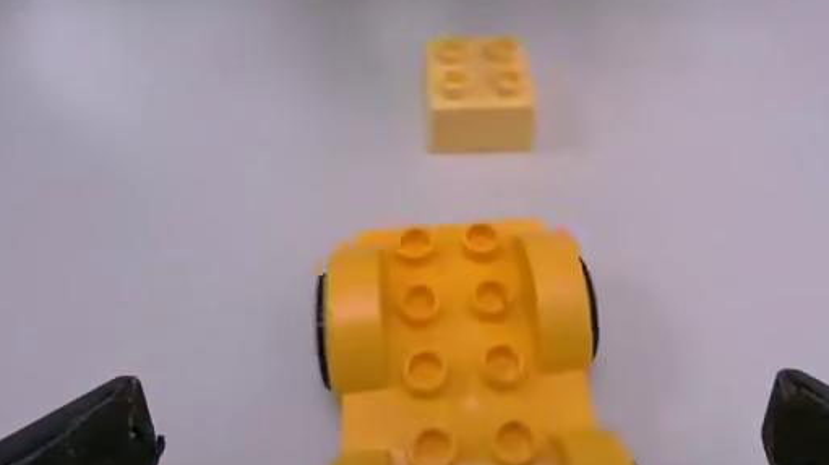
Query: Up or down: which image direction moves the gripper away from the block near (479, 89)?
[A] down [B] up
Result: A
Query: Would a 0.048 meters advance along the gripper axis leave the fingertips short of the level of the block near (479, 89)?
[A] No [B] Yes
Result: B
